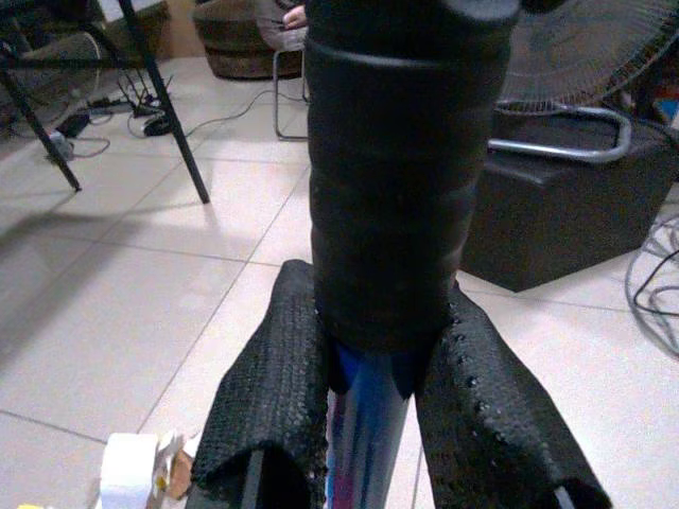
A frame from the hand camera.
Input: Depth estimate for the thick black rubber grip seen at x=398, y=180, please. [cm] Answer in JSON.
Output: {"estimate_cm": 5.7}
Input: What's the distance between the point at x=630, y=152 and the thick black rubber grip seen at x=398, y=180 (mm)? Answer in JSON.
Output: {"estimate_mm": 957}
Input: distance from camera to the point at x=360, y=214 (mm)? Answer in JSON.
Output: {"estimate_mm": 59}
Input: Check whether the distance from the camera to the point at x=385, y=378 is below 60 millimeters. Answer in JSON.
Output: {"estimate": false}
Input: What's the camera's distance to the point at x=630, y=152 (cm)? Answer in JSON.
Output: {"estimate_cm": 81.9}
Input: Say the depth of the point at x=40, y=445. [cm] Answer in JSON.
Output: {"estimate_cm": 82.0}
